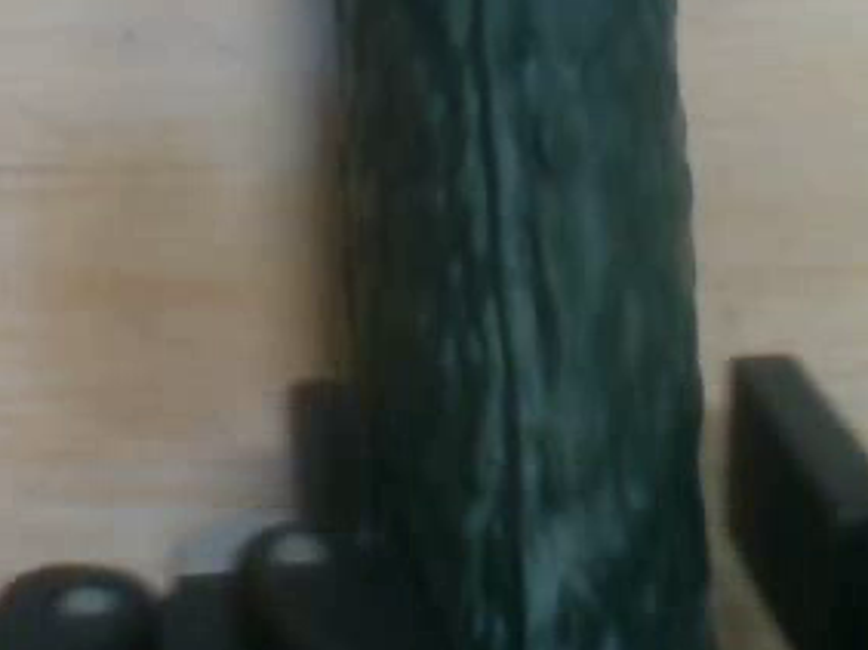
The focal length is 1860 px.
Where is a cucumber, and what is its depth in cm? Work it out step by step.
Location: (506, 38)
Endpoints: (337, 103), (678, 82)
Span in the image = √((678 − 337)² + (103 − 82)²) = 342 px
Real span ≈ 3.6 cm
Distance from the camera = focal length × real span ÷ span in the image = 1860 × 3.6 ÷ 342 = 19.6 cm
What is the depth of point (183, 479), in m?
0.229
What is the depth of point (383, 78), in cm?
19.4
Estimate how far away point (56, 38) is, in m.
0.252
